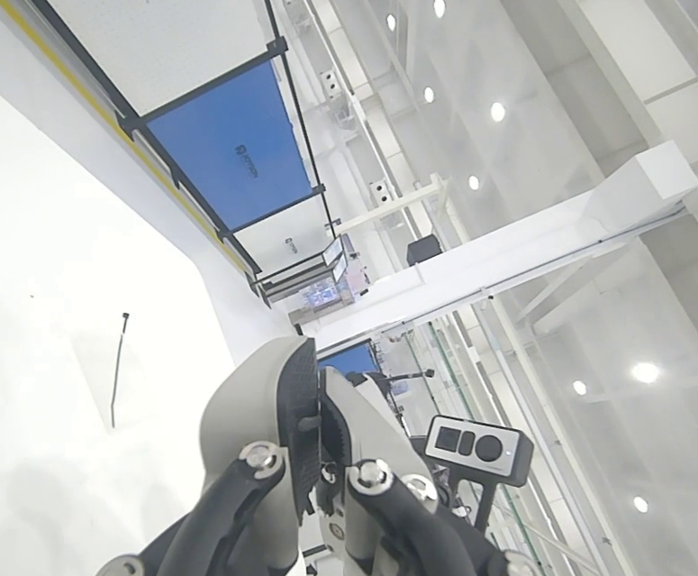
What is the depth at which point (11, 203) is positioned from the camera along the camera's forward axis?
33.7cm

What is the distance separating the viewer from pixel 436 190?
5.012 metres

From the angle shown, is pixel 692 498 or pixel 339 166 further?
pixel 339 166

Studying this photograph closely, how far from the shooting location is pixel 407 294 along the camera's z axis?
3400mm

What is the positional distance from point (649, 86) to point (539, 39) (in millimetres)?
1145

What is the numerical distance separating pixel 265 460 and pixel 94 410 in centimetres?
31.0

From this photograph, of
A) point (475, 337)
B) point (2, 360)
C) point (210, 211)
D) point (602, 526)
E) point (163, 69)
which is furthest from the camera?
point (475, 337)

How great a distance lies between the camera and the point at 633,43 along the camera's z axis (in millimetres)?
2999

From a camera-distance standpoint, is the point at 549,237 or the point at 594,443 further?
the point at 594,443

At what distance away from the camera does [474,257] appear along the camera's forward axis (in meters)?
3.249

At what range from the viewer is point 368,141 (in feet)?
18.082

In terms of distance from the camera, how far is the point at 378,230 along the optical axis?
5.267 metres

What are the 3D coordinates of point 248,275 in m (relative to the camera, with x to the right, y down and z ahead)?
(-0.952, -0.108, 3.873)

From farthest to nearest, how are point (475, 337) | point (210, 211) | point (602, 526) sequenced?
1. point (475, 337)
2. point (602, 526)
3. point (210, 211)

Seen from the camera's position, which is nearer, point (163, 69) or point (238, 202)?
point (163, 69)

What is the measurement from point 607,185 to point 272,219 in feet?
7.629

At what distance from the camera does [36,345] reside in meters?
0.289

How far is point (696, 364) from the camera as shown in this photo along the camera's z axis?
10.138ft

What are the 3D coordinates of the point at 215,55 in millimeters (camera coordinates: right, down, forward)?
(-680, -1145, 2263)

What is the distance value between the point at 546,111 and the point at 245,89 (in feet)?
8.278

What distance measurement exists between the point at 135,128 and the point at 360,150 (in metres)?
3.491

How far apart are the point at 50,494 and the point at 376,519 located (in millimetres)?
271

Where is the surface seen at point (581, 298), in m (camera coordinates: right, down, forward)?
(2.150, 0.126, 4.036)
